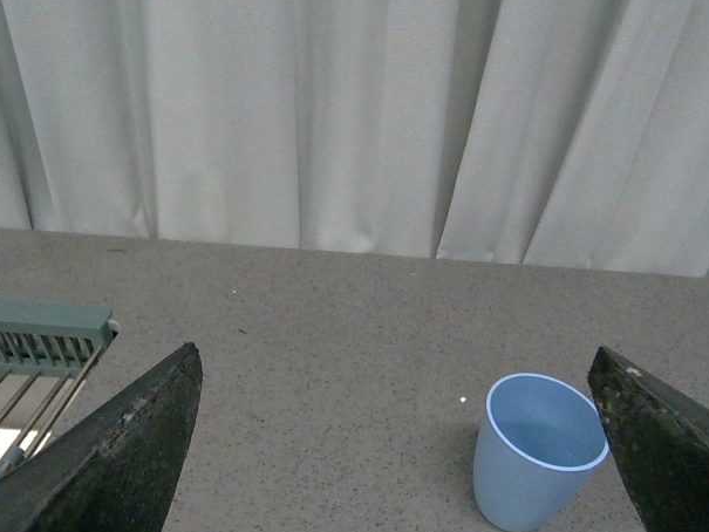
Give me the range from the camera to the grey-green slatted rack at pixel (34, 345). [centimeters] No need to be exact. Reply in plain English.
48 centimetres, roughly.

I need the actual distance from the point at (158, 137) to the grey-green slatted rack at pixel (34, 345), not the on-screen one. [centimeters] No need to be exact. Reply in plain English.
About 28 centimetres.

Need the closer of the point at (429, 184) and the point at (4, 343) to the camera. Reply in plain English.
That's the point at (4, 343).

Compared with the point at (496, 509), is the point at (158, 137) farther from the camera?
Yes.

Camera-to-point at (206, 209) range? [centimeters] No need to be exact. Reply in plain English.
64 centimetres, roughly.

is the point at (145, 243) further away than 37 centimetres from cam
Yes.

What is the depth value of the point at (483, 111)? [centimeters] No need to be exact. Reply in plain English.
55 centimetres, roughly.

